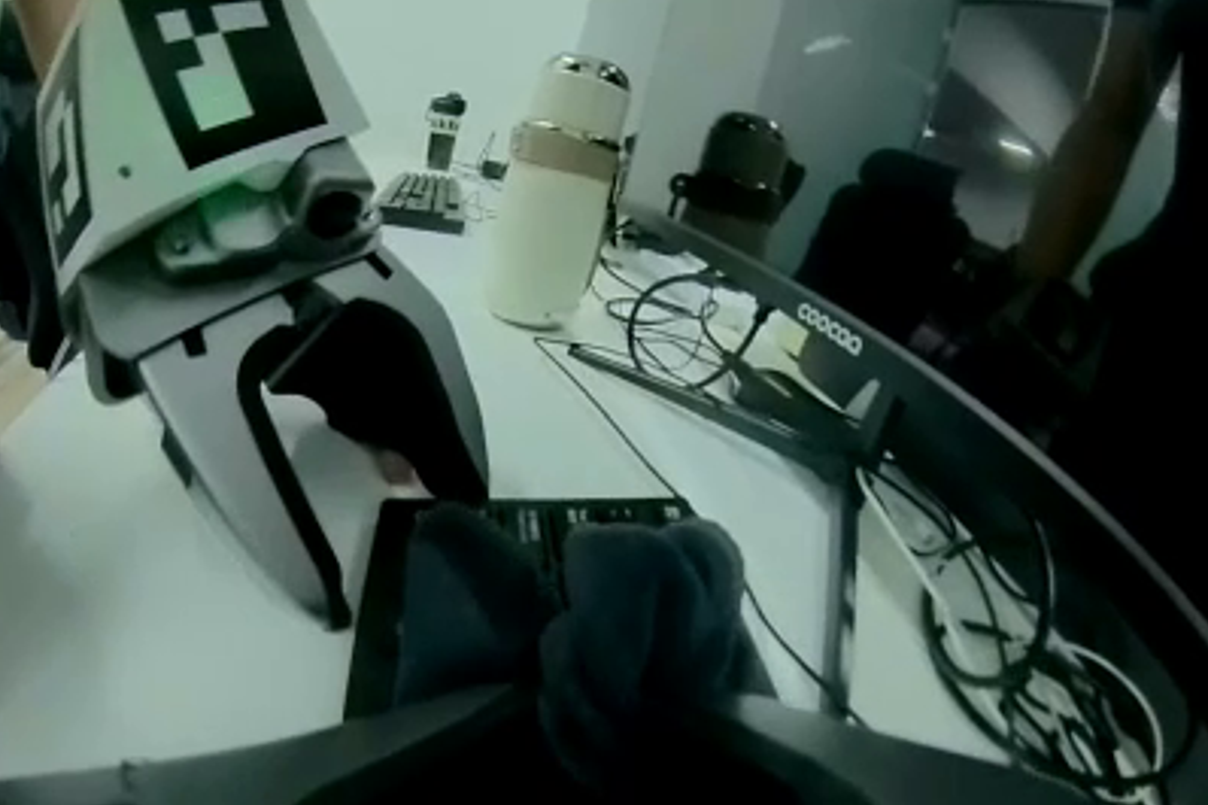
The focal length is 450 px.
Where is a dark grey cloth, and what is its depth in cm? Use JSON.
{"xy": [641, 645], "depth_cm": 7.5}
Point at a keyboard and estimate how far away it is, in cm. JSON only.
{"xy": [541, 527], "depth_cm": 17.0}
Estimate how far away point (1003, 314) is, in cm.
12.2
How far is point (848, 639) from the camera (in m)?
0.170
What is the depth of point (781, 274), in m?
0.225
